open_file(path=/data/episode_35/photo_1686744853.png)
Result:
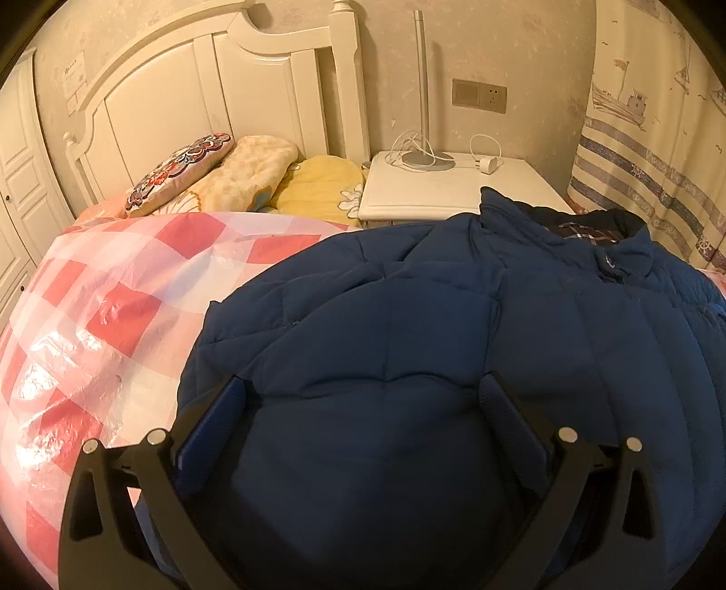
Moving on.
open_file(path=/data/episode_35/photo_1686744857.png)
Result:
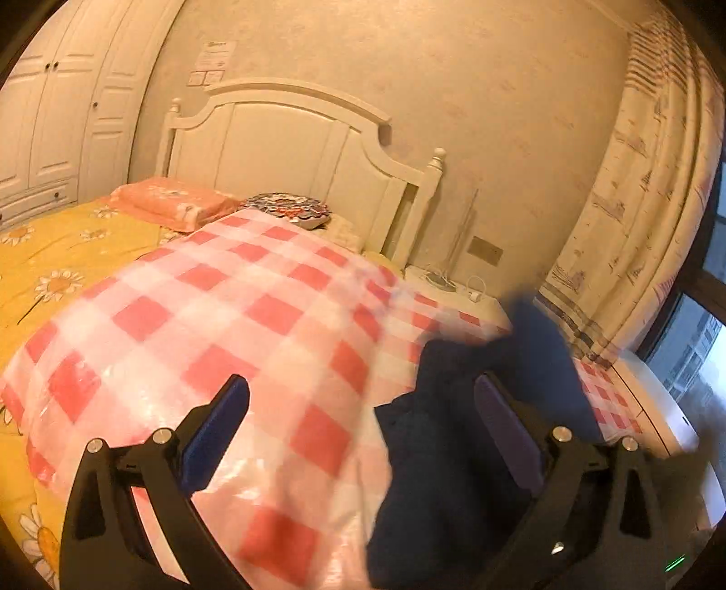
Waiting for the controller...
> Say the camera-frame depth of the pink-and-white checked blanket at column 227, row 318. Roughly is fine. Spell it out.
two hundred eighty-three millimetres
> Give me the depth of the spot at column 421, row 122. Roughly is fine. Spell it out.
one thousand sixty-five millimetres
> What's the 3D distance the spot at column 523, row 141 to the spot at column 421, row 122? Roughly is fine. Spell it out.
four hundred ninety-four millimetres
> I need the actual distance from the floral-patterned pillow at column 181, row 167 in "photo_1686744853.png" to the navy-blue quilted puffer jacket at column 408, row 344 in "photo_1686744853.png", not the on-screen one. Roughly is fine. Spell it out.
seven hundred three millimetres
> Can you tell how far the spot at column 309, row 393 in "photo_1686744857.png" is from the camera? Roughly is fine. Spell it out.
two hundred fifty-eight millimetres
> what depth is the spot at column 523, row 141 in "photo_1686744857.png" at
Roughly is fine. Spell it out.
one thousand nine millimetres
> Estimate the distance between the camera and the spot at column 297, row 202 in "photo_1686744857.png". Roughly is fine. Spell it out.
one thousand twenty-six millimetres
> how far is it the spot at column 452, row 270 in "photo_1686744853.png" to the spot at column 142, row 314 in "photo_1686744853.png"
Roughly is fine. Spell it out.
two hundred twenty-three millimetres
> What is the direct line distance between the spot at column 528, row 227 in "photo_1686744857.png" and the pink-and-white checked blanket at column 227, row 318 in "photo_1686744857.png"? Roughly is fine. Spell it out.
one thousand three hundred fifty-two millimetres
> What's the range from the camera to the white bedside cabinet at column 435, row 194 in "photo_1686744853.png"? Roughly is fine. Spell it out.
five hundred seventy-eight millimetres
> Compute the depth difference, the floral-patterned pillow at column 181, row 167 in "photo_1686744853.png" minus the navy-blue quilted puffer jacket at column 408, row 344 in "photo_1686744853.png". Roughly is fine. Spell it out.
four hundred twelve millimetres
